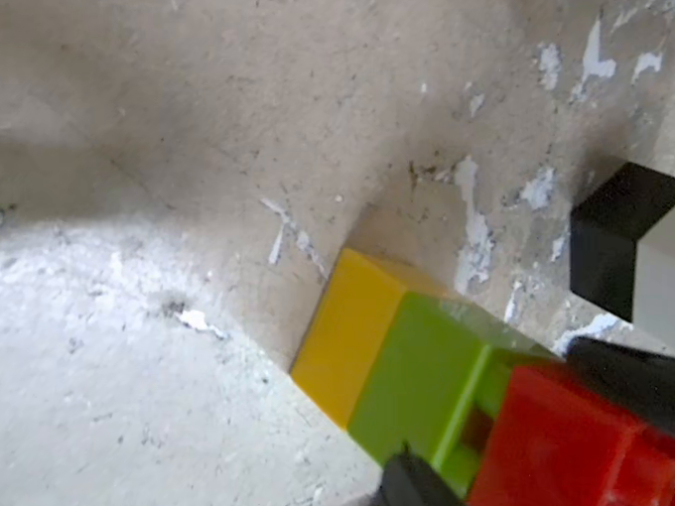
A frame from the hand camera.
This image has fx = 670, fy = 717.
Can you tell how far point 521,123 is from the camera? Round it.
19 centimetres

How far away from the viewer does point 627,223 sit? Round it.
22 centimetres

Where along the depth axis is point 145,85, counting from the camera? Round it.
11 centimetres

